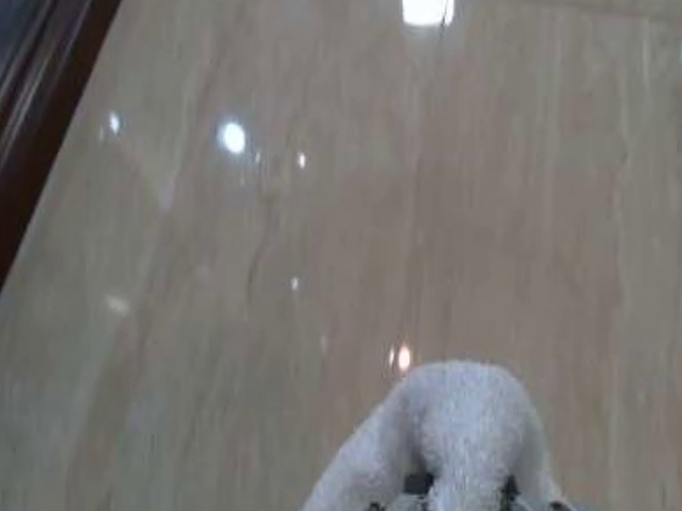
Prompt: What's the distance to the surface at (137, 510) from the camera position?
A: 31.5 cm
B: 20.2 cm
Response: A

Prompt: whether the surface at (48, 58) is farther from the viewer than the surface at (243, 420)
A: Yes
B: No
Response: A

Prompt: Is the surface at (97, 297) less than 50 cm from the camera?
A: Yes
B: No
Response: A

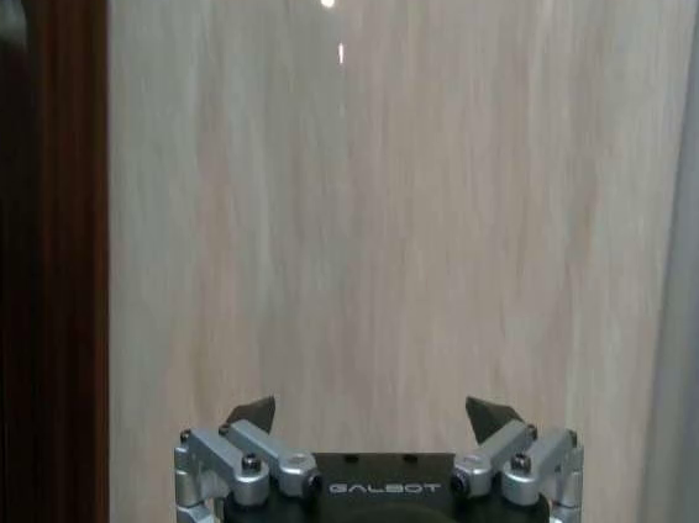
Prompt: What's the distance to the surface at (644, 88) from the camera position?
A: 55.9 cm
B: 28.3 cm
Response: B

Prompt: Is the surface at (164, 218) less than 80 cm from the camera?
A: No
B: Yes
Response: B

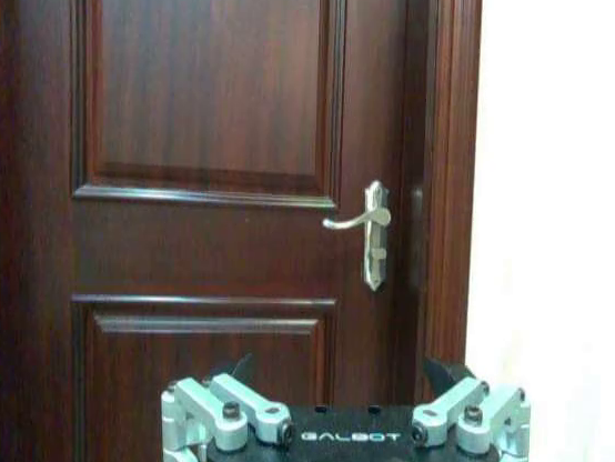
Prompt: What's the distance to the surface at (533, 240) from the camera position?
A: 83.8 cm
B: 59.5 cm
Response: B

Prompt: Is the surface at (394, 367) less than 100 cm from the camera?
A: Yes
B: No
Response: A

